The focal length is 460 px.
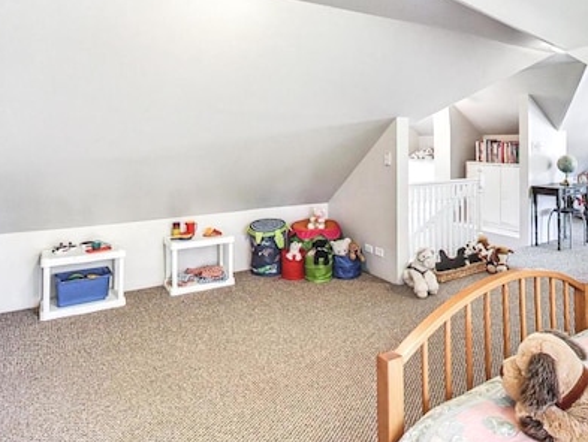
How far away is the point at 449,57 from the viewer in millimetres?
3550

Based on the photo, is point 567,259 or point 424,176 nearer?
point 567,259

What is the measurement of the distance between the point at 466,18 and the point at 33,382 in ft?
11.4

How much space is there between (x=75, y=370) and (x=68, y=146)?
146cm

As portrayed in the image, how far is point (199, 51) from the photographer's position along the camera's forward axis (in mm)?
2851

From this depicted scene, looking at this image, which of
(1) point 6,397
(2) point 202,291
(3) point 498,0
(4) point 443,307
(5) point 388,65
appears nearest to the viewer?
(4) point 443,307

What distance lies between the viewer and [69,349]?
344cm

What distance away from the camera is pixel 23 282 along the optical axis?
13.9ft

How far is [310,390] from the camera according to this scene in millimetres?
2682

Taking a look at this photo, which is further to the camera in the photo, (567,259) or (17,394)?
(567,259)

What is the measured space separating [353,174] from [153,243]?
6.87 feet

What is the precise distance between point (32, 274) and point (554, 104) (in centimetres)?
577

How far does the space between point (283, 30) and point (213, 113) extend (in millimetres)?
875

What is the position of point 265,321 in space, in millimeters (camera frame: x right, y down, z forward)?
(-198, 772, 3756)

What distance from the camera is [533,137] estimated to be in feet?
17.9

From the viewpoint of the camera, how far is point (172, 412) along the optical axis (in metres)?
2.58

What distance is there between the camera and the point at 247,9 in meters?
2.67

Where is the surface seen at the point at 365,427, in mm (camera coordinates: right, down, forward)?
(358, 984, 2278)

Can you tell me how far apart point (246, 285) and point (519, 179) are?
12.2ft

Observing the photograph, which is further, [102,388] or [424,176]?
[424,176]

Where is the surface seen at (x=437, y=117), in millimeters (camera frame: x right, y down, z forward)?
(2078, -1488, 6347)

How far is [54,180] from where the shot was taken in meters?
3.69

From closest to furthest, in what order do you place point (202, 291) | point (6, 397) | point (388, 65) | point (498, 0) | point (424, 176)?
1. point (498, 0)
2. point (6, 397)
3. point (388, 65)
4. point (202, 291)
5. point (424, 176)
